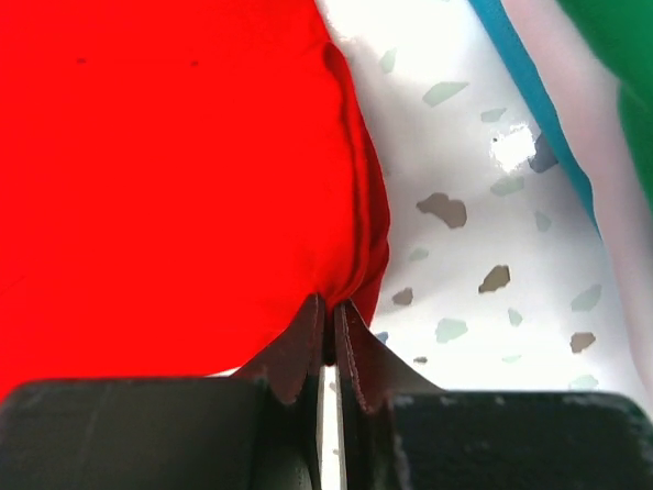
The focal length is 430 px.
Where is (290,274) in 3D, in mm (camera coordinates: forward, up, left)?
(166, -11, 14)

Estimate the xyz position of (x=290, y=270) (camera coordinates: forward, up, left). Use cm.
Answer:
(16.6, -1.0, 1.4)

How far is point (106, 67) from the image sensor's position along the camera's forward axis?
0.153 meters

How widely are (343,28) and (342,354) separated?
0.368ft

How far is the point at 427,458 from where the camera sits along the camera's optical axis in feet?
0.098

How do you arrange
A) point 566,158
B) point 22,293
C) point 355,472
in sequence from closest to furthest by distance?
point 355,472 < point 566,158 < point 22,293

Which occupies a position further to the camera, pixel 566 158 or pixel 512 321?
pixel 512 321

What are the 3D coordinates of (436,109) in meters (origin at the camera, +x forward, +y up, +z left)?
(0.151, 0.048, -0.039)

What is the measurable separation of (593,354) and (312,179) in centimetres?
13.5

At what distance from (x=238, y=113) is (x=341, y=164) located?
0.041m

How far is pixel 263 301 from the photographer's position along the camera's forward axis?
173 mm

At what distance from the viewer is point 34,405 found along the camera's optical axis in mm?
33

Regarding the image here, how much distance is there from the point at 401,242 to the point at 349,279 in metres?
0.036

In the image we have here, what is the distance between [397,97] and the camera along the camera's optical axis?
153 millimetres

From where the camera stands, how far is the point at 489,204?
16.0 cm

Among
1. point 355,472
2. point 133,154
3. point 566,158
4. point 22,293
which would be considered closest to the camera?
point 355,472

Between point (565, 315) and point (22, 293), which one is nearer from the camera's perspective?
point (565, 315)

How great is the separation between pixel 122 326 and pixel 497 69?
0.595ft

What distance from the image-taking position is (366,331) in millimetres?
105

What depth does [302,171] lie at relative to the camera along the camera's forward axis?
15.6 cm

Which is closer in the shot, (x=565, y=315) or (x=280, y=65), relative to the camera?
(x=280, y=65)

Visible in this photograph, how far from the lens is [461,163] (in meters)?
0.156

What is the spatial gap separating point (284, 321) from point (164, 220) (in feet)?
0.202
